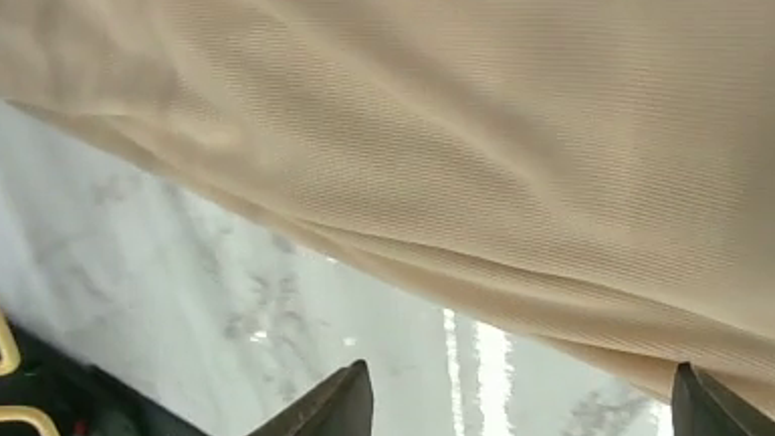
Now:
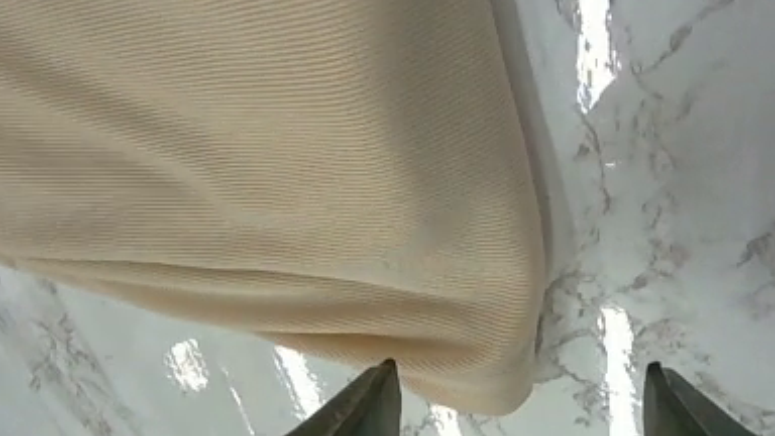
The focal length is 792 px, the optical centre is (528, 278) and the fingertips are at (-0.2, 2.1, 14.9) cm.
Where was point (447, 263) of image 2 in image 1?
out of view
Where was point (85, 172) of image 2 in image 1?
[409, 154]
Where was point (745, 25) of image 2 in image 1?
out of view
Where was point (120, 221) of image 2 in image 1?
[430, 206]
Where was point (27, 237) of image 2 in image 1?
[311, 202]
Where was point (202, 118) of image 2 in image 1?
[573, 125]
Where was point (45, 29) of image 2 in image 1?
[421, 13]
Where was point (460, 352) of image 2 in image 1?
out of view
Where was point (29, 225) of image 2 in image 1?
[322, 192]
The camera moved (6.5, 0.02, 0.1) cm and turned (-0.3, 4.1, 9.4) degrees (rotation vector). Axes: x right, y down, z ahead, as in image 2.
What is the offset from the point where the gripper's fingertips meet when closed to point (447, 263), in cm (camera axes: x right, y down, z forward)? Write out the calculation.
Same point in image 1: out of view, so can't triangulate
Depth by eye ~ 17.3 cm
Right of the camera = (x - centre x) * depth / focal length = (447 - 528) * 17.3 / 792 = -1.8 cm
Down from the camera = (y - centre y) * depth / focal length = (263 - 278) * 17.3 / 792 = -0.3 cm
Offset = (right, down, depth) - fingertips = (-1.8, -0.3, 17.3) - (-0.2, 2.1, 14.9) = (-1.6, -2.4, 2.4) cm
Between the fingers? no
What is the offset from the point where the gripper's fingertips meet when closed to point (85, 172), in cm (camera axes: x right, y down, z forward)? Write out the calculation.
Same point in image 1: (409, 154)
Lens distortion: small
With the camera's turn undone = (409, 154) rotated by (0.3, -4.1, -9.4) degrees = (331, 174)
Parallax in x = 331 - 85 = 246 px
Pixels from centre = 331 - 528 = -197 px
Depth = (focal length * move right - pixels from centre * move ahead) / parallax = (792 * 6.5 - (-197) * 0.1) / 246 = (5148 - (-19.7)) / 246 = 5167.7 / 246 = 21.0 cm
Right of the camera ~ -11.9 cm
Down from the camera ~ -2.8 cm
Offset = (right, down, depth) - fingertips = (-11.9, -2.8, 21.0) - (-0.2, 2.1, 14.9) = (-11.7, -4.9, 6.1) cm
Between the fingers? no
